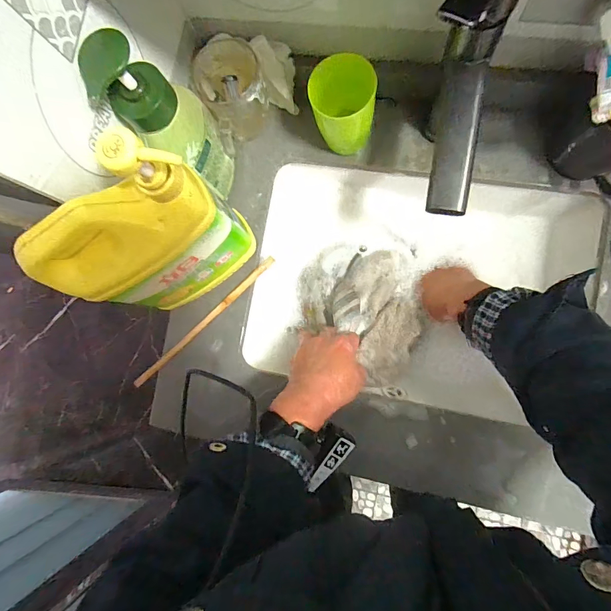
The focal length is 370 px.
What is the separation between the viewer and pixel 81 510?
1.00 m

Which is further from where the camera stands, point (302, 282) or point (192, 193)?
point (302, 282)

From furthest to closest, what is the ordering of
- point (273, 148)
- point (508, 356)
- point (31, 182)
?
1. point (273, 148)
2. point (508, 356)
3. point (31, 182)

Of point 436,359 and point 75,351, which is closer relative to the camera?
point 436,359

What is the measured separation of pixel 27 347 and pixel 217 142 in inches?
53.19

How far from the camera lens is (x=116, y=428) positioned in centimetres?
126.7

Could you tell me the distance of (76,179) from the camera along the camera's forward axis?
1.026 ft

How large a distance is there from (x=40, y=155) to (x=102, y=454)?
125.5 centimetres

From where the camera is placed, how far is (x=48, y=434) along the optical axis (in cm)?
130.9

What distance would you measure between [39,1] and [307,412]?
1.223 feet

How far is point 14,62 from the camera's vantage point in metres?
0.25

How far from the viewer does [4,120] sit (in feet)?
0.84

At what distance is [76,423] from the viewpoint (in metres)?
1.27

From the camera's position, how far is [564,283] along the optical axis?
0.33 metres

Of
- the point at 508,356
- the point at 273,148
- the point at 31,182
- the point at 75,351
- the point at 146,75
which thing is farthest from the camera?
the point at 75,351

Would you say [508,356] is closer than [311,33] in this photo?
Yes

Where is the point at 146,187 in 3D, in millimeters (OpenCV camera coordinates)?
(-118, -87, 277)

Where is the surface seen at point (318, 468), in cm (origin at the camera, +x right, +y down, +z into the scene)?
(1.3, 15.8, 36.4)

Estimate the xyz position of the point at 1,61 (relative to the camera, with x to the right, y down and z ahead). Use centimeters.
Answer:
(-19.9, -16.0, 24.6)

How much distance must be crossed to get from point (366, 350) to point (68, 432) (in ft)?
4.13

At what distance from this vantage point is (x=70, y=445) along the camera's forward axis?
128.0 cm

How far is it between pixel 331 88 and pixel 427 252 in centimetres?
25.1

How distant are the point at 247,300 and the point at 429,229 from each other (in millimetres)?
275
